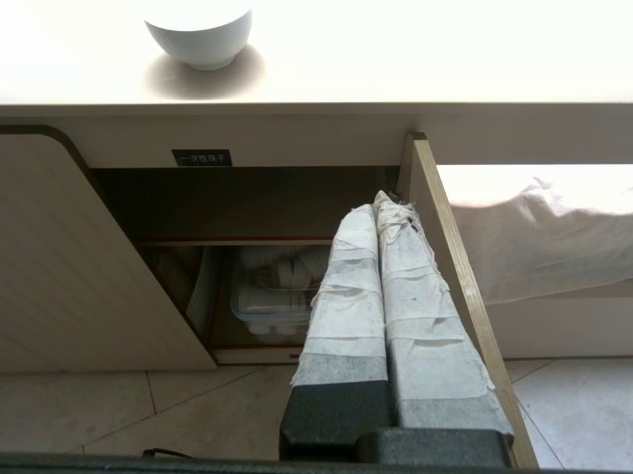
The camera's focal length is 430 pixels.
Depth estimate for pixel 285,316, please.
101.3 cm
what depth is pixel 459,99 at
42.9 cm
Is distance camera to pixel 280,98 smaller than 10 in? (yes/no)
No
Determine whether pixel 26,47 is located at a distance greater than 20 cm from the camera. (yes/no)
Yes
